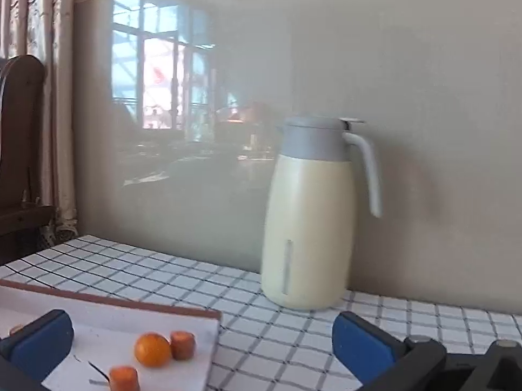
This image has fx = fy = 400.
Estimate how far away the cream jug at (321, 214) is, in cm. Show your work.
Physical span ≈ 13.1 cm
Edge pixels: (266, 204), (356, 221)
Span in the image = √((356 − 266)² + (221 − 204)²) = 92 px
Distance from the camera = focal length × physical span / span in the image = 400 × 13.1 / 92 = 57.0 cm
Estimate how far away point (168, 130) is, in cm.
76.6
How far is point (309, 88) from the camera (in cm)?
62.4
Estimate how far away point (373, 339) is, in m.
0.11
